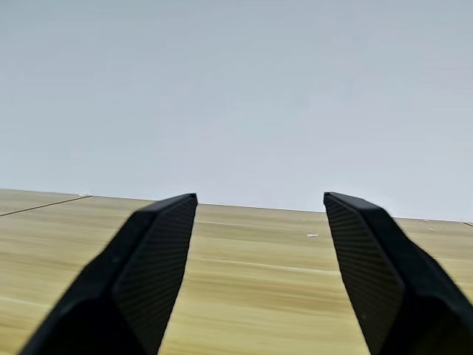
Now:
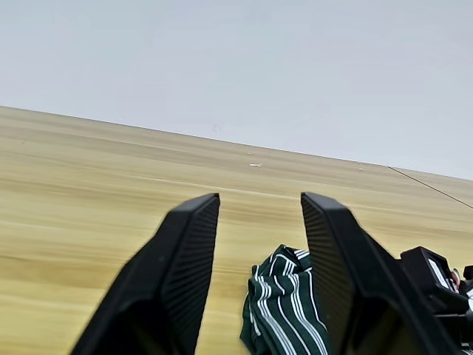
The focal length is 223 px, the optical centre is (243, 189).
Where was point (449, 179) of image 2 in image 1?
out of view
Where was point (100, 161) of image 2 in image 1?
hidden
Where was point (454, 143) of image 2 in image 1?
out of view
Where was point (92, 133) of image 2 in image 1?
hidden
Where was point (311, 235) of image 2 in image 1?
on the gripper
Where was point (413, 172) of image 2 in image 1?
out of view
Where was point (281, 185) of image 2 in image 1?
hidden
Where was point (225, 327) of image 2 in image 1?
out of view
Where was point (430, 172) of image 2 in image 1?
out of view
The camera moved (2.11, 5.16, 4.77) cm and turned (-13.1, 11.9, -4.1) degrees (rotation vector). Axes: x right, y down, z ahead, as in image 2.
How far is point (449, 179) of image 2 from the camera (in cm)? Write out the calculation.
Match in image 1: out of view, so can't triangulate
Depth: about 77.4 cm
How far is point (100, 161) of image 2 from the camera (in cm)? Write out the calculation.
Match in image 1: hidden, so can't triangulate
Depth: about 43.3 cm
